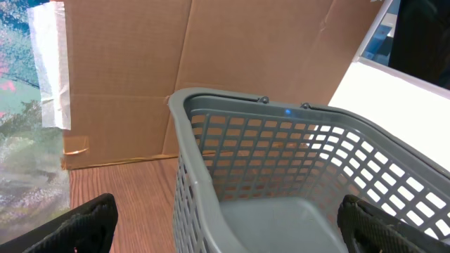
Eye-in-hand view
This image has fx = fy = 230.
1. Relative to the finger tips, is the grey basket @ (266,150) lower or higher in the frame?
higher
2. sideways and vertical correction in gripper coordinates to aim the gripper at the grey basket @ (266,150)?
right: 7.7 centimeters; down: 16.7 centimeters
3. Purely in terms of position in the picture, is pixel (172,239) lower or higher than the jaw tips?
lower
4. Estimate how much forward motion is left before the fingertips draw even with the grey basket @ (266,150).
31.0 centimeters
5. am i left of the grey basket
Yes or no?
yes
